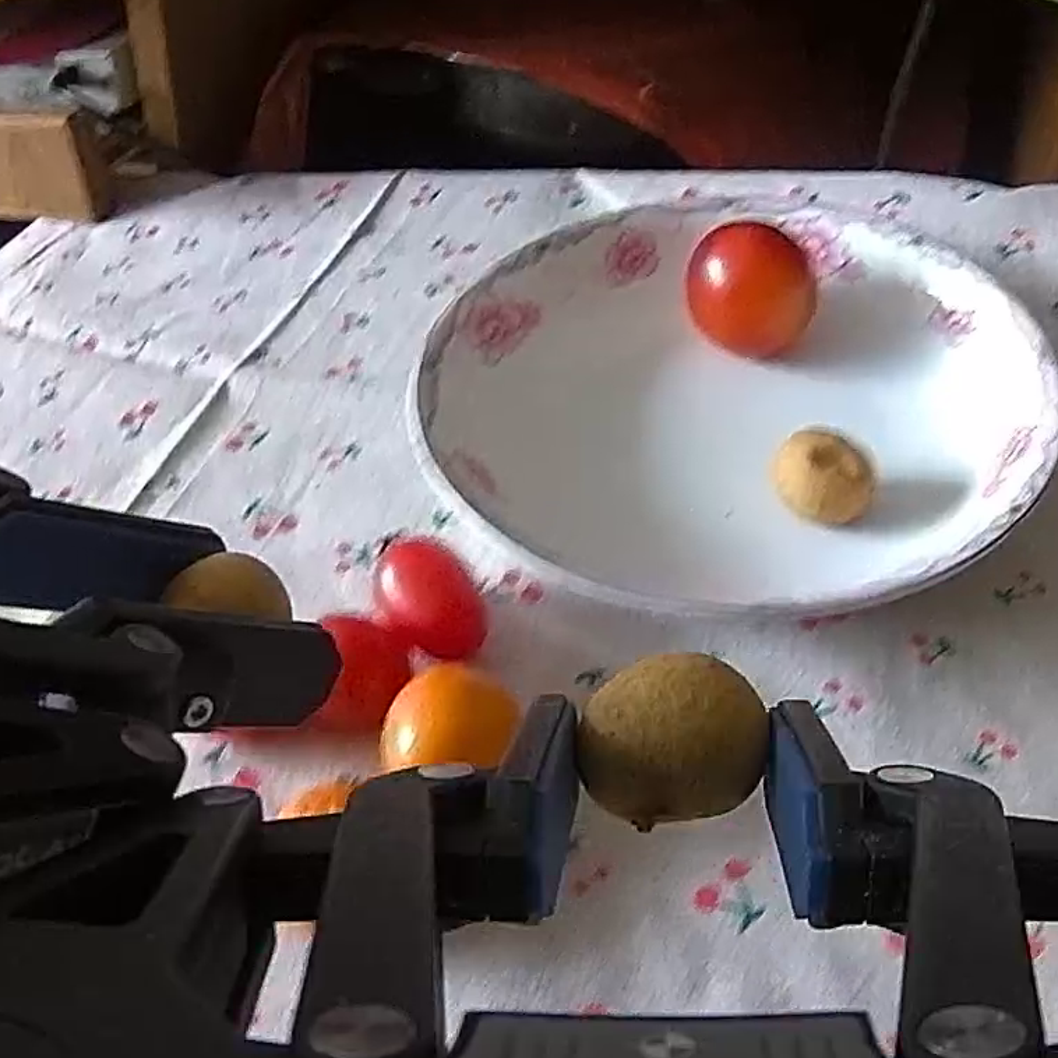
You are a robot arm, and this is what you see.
toward the white plate near (575, 411), the camera-relative depth direction for the smaller orange near (451, 712): farther
Along the image's vertical axis, the white plate near (575, 411) is displaced from the oval tomato near (429, 599) in this direction: up.
The oval tomato near (429, 599) reaches the smaller orange near (451, 712) after moving, by the camera's directions, 1.2 centimeters right, 2.0 centimeters down and 3.3 centimeters back.
